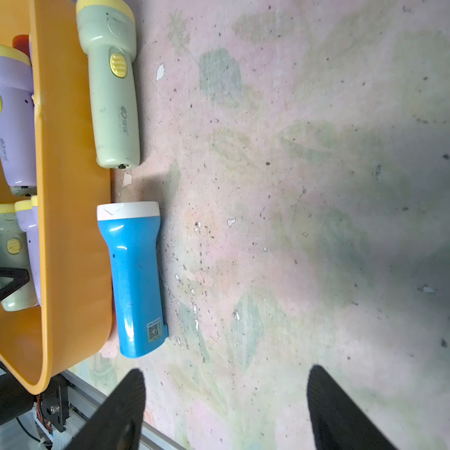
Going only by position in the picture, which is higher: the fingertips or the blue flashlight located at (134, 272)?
In the picture, the blue flashlight located at (134, 272) appears higher than the fingertips.
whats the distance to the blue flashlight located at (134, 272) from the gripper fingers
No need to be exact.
Around 12 centimetres, I'd say.
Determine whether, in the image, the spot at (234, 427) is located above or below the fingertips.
The spot at (234, 427) appears below the fingertips in the image.
